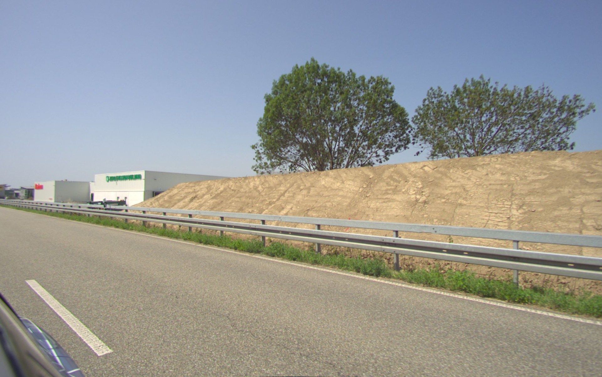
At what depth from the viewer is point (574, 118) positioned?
18579 mm

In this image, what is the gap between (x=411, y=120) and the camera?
23.5 metres

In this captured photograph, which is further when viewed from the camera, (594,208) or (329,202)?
(329,202)

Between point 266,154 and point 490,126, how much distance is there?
588 inches

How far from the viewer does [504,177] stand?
8.61m

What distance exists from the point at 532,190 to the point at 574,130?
15507 mm

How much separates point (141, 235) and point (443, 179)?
10547 mm

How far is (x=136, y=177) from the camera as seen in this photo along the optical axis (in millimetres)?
65852

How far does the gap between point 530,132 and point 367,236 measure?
17.5m

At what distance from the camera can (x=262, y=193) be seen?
14451 millimetres

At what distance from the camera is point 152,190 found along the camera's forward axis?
65596 millimetres

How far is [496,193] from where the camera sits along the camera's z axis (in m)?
8.16

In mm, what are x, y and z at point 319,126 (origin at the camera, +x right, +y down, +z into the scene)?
(1879, -4682, 24879)

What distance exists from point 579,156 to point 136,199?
232 feet

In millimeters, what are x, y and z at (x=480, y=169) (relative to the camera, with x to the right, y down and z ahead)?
(5495, -510, 9314)

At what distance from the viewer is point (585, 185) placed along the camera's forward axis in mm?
7210

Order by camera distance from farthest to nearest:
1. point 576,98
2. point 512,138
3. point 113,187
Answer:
1. point 113,187
2. point 512,138
3. point 576,98

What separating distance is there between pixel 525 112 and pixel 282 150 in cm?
1710

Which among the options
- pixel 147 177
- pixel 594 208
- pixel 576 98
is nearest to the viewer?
pixel 594 208

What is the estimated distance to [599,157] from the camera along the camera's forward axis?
7.80 meters

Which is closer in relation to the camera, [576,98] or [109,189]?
[576,98]

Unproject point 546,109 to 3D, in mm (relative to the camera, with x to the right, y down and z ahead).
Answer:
(14704, -4452, 18342)

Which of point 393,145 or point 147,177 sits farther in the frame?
point 147,177
